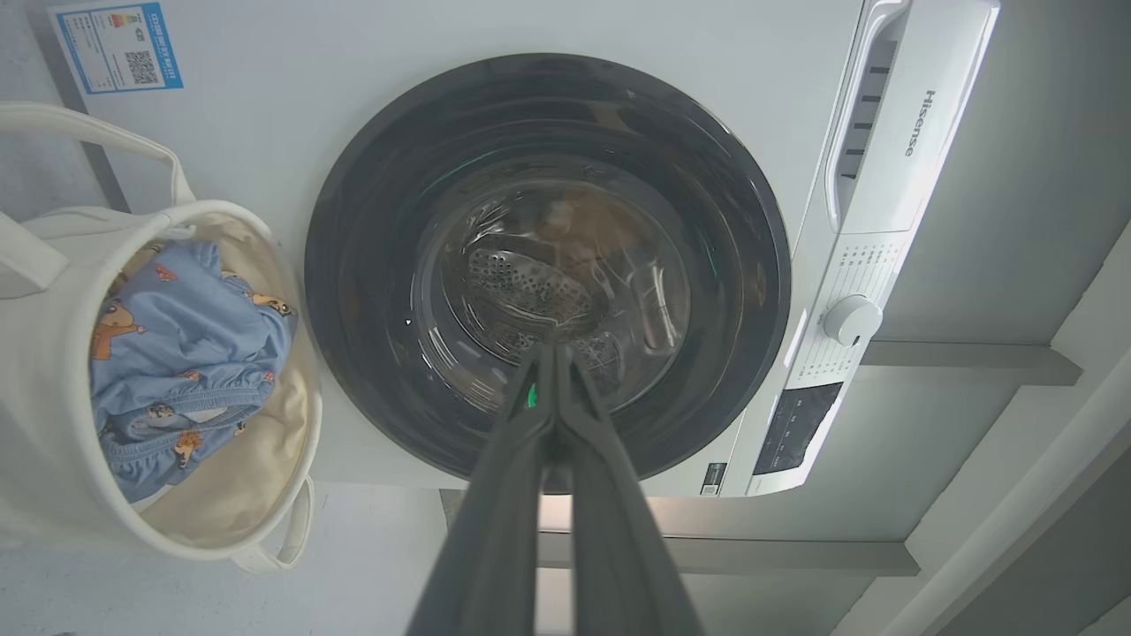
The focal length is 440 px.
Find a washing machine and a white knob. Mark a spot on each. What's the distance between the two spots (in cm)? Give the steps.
Washing machine: pixel (622, 177), depth ≈ 42.2 cm
White knob: pixel (853, 319), depth ≈ 45.7 cm
Difference across the image ≈ 28.6 cm
Depth difference = 45.7 − 42.2 = 3.5 cm
Distance = √(difference across the image² + depth difference²) = √(28.6² + 3.5²) = 28.8 cm
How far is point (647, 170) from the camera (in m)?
0.409
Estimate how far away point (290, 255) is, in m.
0.467
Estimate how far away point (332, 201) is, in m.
0.402
